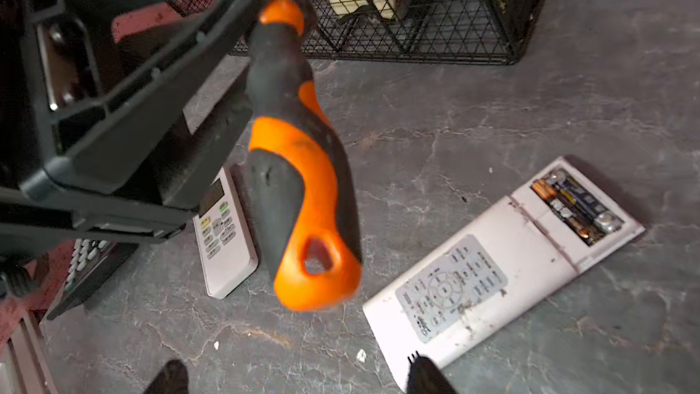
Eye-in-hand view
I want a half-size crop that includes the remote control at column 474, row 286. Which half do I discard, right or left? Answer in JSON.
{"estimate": "left"}
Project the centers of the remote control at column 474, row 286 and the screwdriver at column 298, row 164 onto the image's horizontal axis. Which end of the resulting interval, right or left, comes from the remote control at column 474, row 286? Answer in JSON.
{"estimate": "right"}
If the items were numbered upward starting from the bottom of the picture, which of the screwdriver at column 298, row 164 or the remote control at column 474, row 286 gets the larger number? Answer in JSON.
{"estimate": "the screwdriver"}
